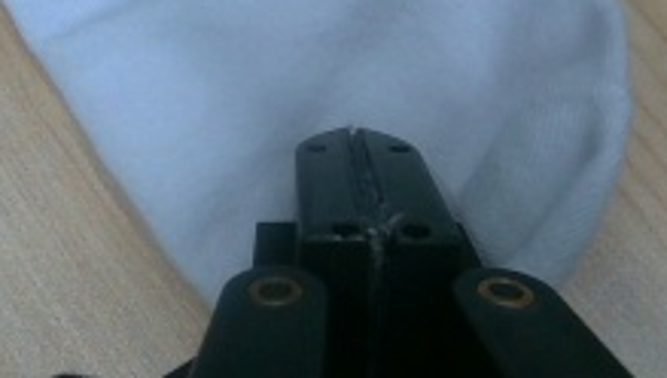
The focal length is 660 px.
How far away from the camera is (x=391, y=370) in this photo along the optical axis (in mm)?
81

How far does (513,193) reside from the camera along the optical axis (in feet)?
0.32

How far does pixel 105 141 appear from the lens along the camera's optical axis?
0.372 feet

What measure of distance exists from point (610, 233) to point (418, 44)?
47 millimetres

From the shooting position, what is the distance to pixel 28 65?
0.374 ft

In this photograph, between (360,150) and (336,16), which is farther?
(336,16)

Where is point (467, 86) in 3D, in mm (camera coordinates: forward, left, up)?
(104, -21, 16)

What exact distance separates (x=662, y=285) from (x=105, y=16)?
110 millimetres

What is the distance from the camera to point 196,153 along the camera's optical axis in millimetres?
97

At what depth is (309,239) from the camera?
0.08 m

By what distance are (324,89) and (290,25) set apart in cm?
2.4

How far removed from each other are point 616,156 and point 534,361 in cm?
5.9

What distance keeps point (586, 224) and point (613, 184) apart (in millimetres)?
12

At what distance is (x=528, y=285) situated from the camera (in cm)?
7.5

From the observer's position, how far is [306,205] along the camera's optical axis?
0.08 m

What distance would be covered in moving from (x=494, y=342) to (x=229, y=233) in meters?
0.04

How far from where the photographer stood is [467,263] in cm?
8.0

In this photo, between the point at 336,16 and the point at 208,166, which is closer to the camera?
the point at 208,166

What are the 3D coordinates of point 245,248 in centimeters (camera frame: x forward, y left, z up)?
(9.3, 1.3, -0.8)

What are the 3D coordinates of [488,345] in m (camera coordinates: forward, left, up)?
(0.065, -0.015, -0.015)
